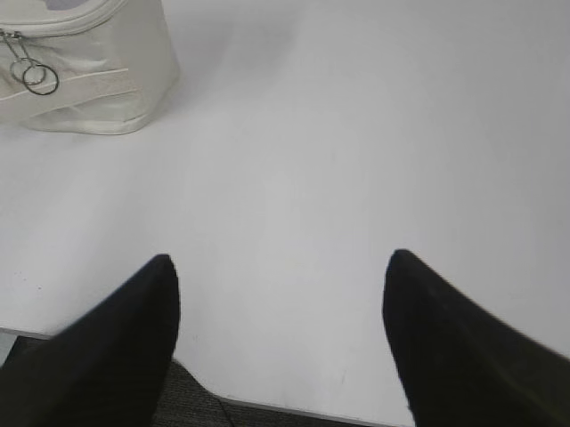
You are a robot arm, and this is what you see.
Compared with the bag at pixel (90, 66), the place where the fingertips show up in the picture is lower.
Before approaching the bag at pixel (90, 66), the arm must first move 15.0 centimetres to the left and 2.3 centimetres up.
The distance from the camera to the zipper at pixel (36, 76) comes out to 35.5 centimetres.
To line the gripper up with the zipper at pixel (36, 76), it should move 19.3 centimetres to the left and 1.5 centimetres up.
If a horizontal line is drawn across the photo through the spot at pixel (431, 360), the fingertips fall above it.
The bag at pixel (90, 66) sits 35.6 centimetres from the camera.
